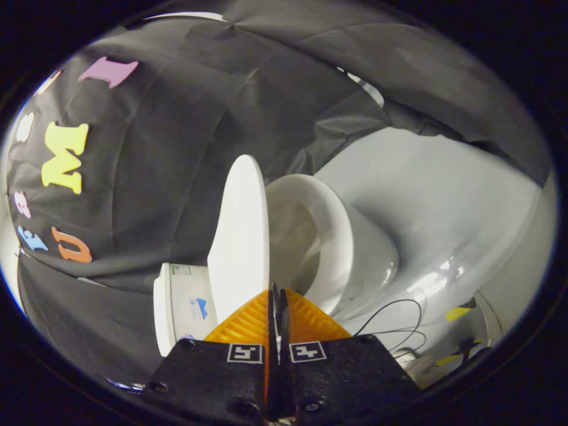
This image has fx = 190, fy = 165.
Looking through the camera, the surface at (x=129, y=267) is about 36 inches away.
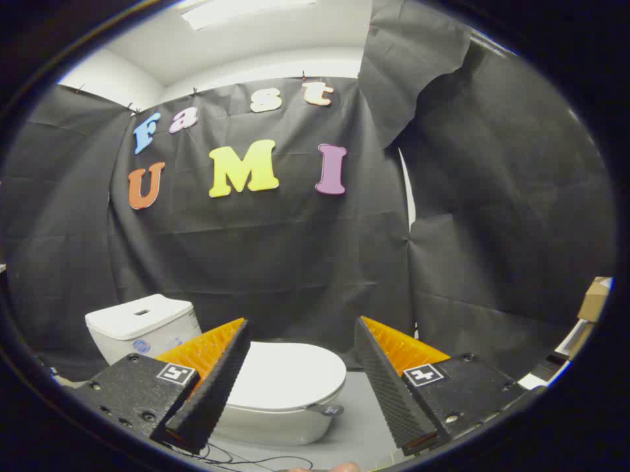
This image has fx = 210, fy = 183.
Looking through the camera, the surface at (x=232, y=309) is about 42 inches away.
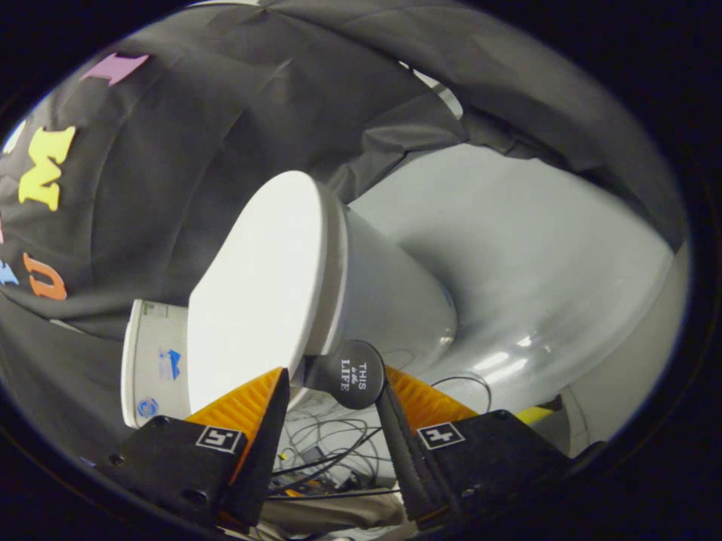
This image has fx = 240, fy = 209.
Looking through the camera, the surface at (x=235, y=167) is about 28 inches away.
